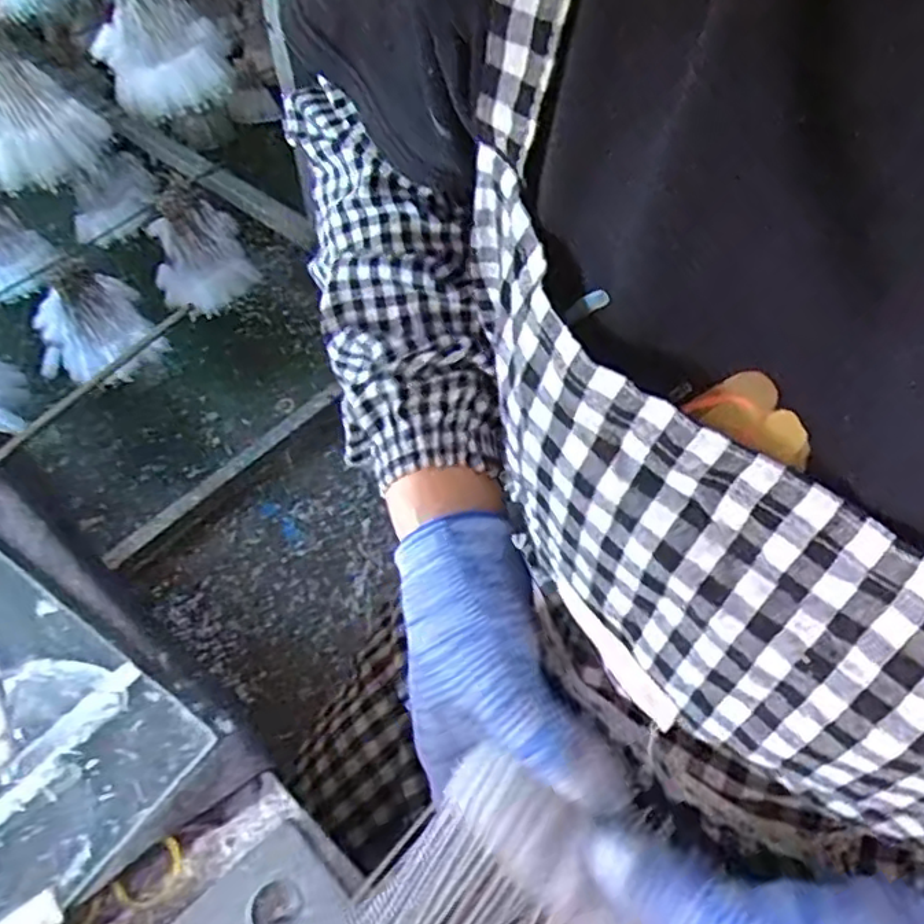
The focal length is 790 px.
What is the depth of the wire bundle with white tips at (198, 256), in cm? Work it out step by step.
Opposite edges: (169, 180), (230, 306)
True size ~ 23.1 cm
Size in pixels = sqrt((230 - 169)**2 + (306 - 180)**2) = 140 px
Distance from the camera = focal length * true size / size in pixels = 790 * 23.1 / 140 = 130.3 cm
